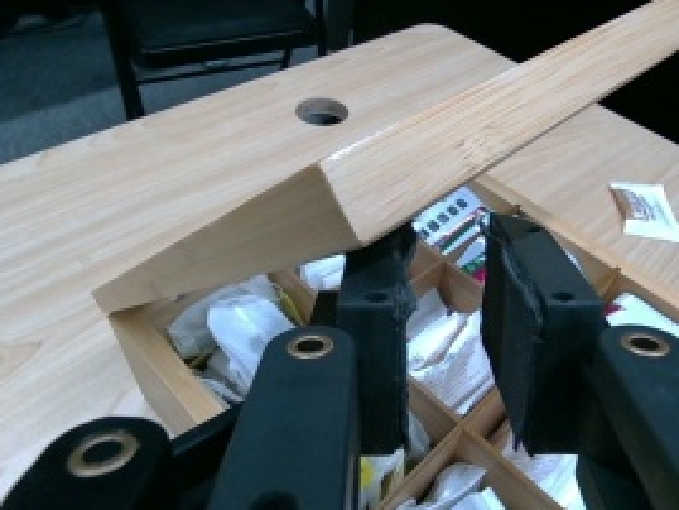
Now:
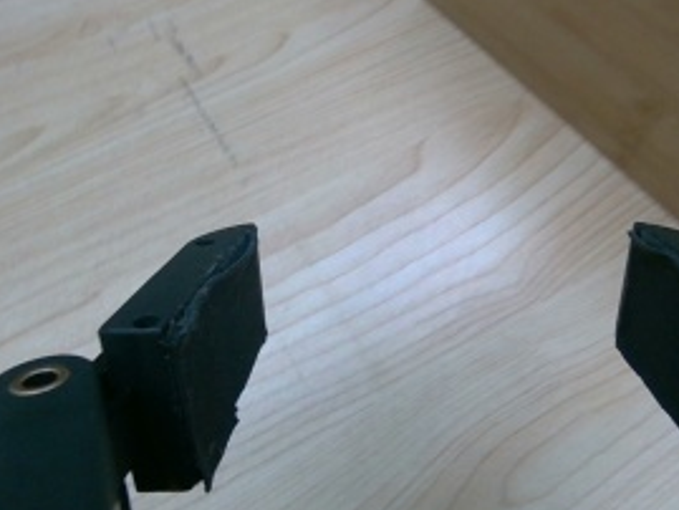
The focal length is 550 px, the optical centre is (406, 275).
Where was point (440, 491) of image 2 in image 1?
out of view
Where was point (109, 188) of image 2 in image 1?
out of view
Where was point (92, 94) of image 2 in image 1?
out of view
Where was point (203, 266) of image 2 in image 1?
on the gripper
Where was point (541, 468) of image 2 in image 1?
out of view
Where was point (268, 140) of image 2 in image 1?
out of view
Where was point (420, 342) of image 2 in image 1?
out of view
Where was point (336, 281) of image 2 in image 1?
out of view
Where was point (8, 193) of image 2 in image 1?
out of view
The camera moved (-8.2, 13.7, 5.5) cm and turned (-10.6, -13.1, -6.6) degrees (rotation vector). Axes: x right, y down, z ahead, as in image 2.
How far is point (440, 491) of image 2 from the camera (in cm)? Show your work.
Match in image 1: out of view, so can't triangulate
Estimated depth ≈ 15.5 cm
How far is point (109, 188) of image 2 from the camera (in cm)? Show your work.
Match in image 1: out of view, so can't triangulate
Estimated depth ≈ 21.3 cm
